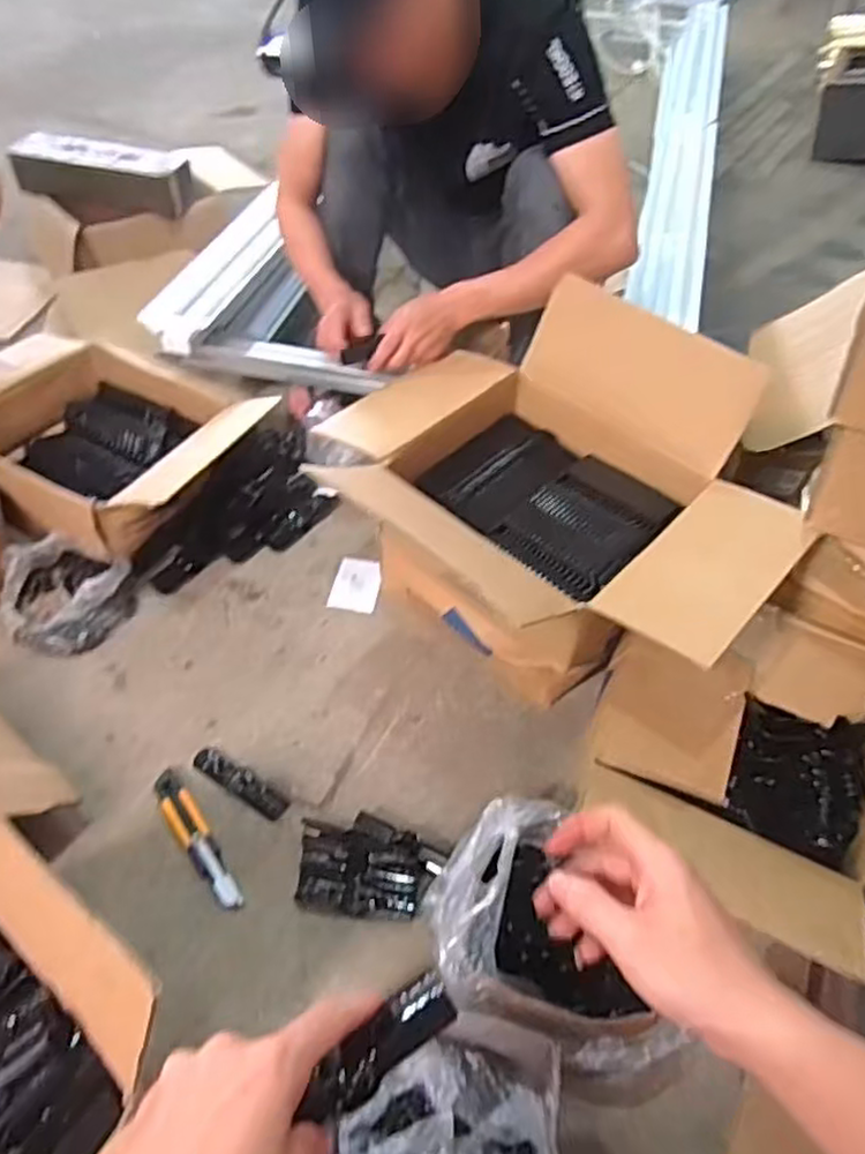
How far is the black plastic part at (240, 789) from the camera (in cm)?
95.1
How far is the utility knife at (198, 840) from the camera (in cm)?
90.3
